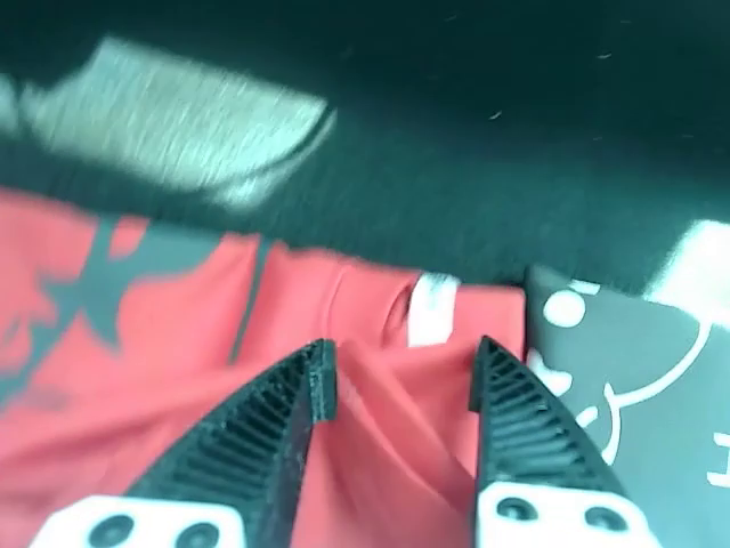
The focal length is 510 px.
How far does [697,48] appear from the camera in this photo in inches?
8.17

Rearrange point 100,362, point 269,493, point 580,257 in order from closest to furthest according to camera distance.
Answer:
point 269,493 < point 100,362 < point 580,257

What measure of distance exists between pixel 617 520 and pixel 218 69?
0.551 feet

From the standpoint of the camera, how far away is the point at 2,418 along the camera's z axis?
0.138 m

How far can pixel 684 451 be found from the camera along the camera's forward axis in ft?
0.528

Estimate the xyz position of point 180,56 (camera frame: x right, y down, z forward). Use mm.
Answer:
(-66, -72, 171)

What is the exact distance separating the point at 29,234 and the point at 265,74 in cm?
8.8

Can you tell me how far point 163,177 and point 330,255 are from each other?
0.191 ft

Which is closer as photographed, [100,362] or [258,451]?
[258,451]

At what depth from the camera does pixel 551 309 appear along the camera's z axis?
0.525ft

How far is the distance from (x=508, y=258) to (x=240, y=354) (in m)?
0.096

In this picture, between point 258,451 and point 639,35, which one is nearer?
point 258,451

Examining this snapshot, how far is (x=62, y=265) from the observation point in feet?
0.476

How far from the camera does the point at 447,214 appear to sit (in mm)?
179

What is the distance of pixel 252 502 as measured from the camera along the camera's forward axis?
0.080 m

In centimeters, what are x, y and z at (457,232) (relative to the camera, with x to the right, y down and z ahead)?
(2.8, -1.5, 17.9)

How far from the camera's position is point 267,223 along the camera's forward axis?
16.8 cm

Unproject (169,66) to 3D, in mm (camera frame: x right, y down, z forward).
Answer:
(-69, -68, 170)

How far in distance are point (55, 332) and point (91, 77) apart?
3.25 inches

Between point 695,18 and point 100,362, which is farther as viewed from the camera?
point 695,18

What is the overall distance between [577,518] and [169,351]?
11.4cm

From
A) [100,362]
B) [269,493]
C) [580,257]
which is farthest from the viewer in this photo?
[580,257]

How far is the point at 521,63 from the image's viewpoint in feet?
0.632
